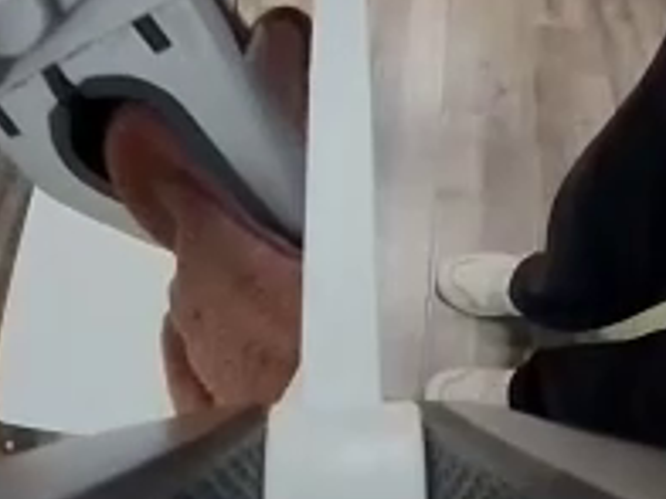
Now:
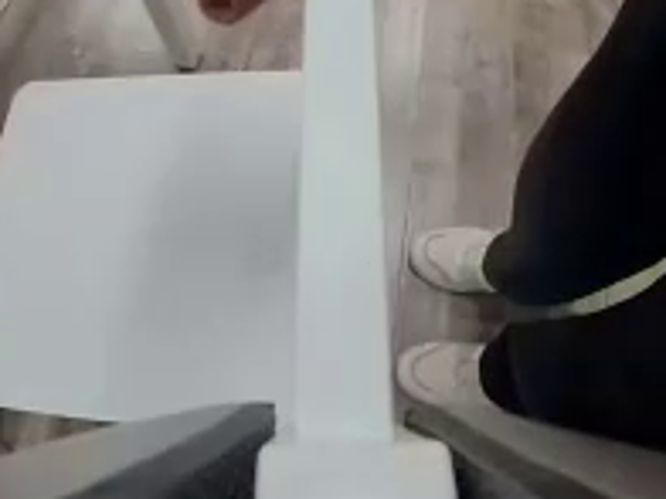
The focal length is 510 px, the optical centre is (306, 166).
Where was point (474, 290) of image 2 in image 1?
[501, 314]
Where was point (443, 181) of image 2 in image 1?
[468, 209]
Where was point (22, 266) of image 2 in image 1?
[59, 295]
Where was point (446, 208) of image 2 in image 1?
[472, 235]
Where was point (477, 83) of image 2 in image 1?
[498, 109]
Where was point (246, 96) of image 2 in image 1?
hidden
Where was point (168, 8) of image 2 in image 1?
hidden
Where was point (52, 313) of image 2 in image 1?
[88, 340]
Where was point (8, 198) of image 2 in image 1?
[46, 230]
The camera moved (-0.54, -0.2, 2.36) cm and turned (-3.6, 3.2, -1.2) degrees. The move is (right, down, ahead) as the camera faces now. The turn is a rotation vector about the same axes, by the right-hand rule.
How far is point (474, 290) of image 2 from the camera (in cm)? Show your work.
Same point in image 1: (501, 314)
Lens distortion: too large to triangulate
Depth ~ 91.0 cm
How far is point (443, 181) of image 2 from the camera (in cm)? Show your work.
Same point in image 1: (468, 209)
Lens distortion: small
Without the rotation = (468, 209) rotated by (3.6, -3.2, 1.2) degrees = (436, 179)
Parallax in x = 436 - 443 = -7 px, too small to triangulate
Depth ~ 104.3 cm
